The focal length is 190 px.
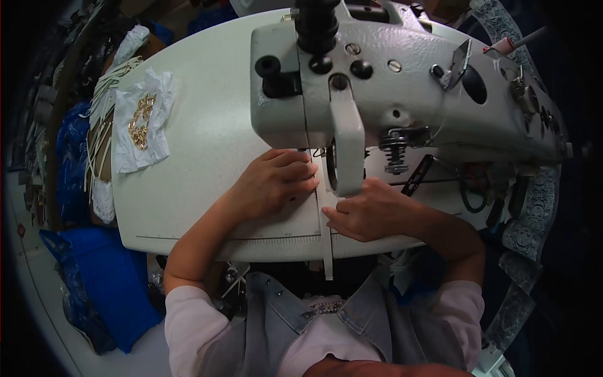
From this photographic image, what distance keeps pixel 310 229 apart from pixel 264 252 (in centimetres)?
9.3

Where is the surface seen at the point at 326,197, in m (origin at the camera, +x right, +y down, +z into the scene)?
(0.042, 0.013, 0.308)

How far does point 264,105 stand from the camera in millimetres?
86

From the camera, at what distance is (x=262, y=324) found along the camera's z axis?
254mm

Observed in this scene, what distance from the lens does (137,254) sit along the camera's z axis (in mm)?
712

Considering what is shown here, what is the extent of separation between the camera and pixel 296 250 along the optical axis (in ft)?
1.051

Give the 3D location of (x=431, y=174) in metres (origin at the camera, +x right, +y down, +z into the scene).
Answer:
(0.229, -0.027, 0.282)

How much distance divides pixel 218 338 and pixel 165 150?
0.352 meters

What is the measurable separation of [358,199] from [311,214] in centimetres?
10.2

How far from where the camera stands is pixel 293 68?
0.266 ft

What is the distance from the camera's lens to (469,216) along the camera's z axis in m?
0.288

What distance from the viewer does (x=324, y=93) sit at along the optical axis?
0.268 ft

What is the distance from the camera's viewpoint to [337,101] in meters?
0.082

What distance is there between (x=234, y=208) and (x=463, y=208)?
1.388 ft

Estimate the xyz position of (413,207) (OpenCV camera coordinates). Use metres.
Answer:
(0.151, 0.024, 0.228)

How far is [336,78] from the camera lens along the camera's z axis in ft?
0.263

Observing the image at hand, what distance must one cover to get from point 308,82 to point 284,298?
331mm

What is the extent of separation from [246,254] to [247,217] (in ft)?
0.378
